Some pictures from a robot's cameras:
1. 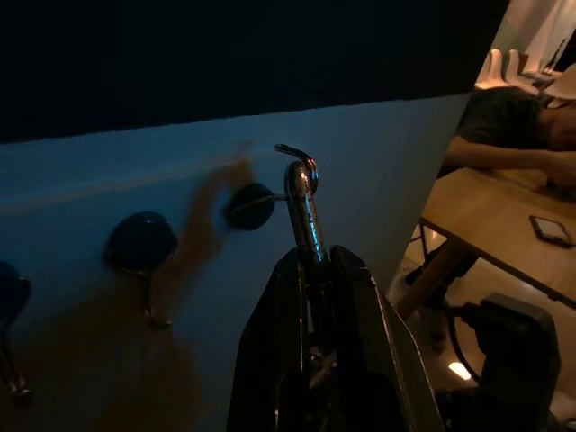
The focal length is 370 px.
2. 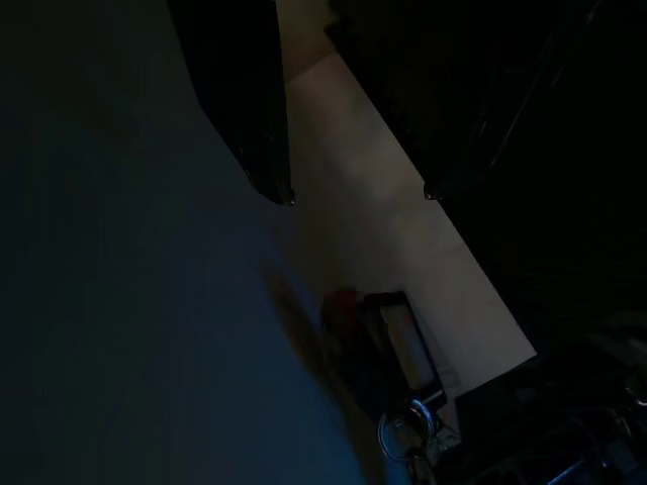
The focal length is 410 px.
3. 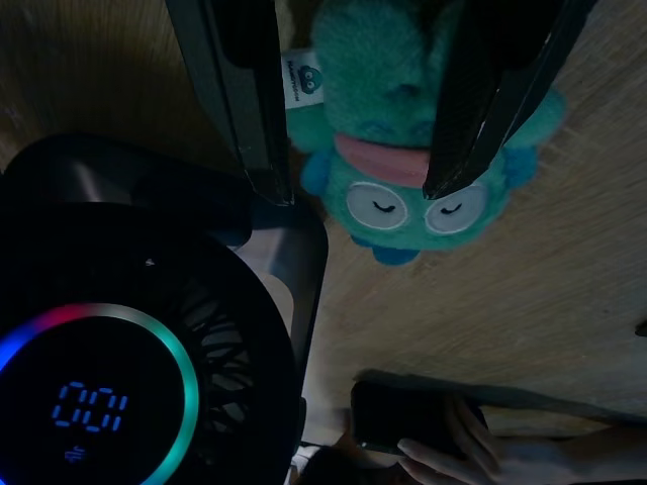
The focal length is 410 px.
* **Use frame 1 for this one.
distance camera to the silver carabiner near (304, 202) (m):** 0.10
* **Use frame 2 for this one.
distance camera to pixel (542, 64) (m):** 0.07
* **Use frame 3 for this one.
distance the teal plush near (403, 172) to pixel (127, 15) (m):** 0.10
